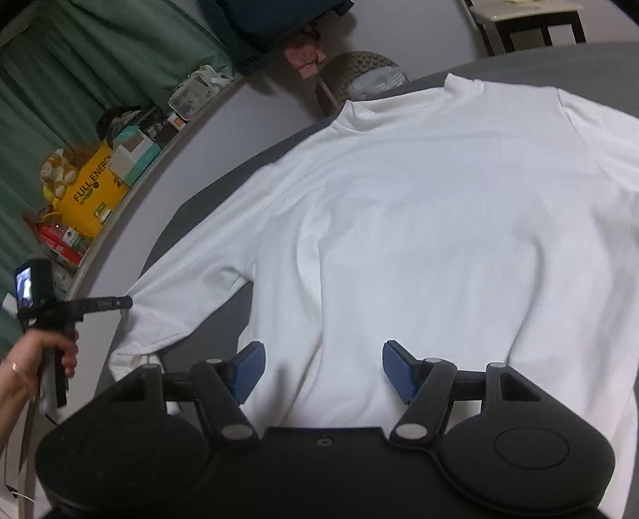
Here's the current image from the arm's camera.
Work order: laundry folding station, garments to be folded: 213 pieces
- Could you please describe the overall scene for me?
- A garment is spread out on a grey surface, with a dark gripper with two jaws in the foreground. On the left, a hand holds a black handheld device with a lit screen, near a ledge crowded with assorted items. A curtain and a stool can be seen towards the back of the room.
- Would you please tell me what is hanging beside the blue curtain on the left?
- The curtain on the left is actually green, not blue.
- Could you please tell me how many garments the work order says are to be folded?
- The work order lists 213 pieces to be folded.
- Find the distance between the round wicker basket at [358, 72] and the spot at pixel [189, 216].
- My estimate is 119.3 centimetres.
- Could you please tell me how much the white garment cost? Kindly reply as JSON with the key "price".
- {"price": "cannot be determined from the photo"}
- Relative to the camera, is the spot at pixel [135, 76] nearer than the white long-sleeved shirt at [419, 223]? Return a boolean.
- False
